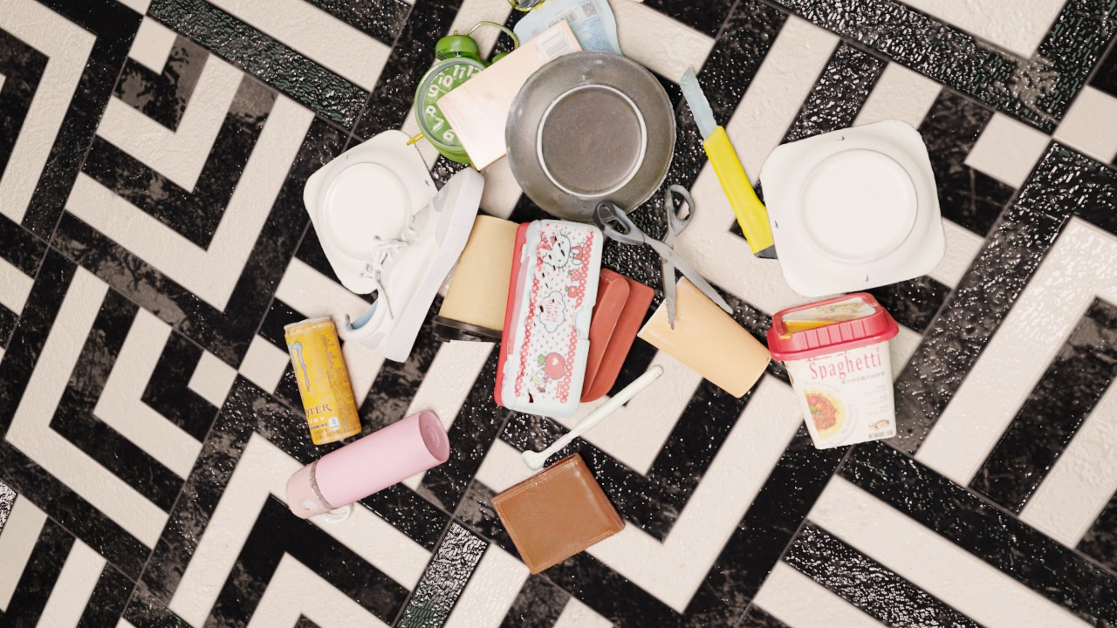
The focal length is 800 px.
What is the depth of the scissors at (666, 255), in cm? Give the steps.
Opposite edges: (681, 186), (726, 313)
Actual size across the view ≈ 13.7 cm
Size in the image = √((726 − 681)² + (313 − 186)²) = 135 px
Distance from the camera = focal length × actual size / size in the image = 800 × 13.7 / 135 = 81.2 cm
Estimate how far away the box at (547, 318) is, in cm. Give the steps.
Opposite edges: (562, 219), (533, 415)
Actual size across the view ≈ 20.6 cm
Size in the image = √((562 − 533)² + (415 − 219)²) = 198 px
Distance from the camera = focal length × actual size / size in the image = 800 × 20.6 / 198 = 83.2 cm
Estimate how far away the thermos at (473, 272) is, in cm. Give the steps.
Opposite edges: (486, 215), (465, 341)
Actual size across the view ≈ 14.0 cm
Size in the image = √((486 − 465)² + (341 − 215)²) = 128 px
Distance from the camera = focal length × actual size / size in the image = 800 × 14.0 / 128 = 87.5 cm
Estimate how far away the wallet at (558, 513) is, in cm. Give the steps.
Opposite edges: (510, 539), (602, 489)
Actual size across the view ≈ 11.8 cm
Size in the image = √((602 − 510)² + (539 − 489)²) = 105 px
Distance from the camera = focal length × actual size / size in the image = 800 × 11.8 / 105 = 89.9 cm
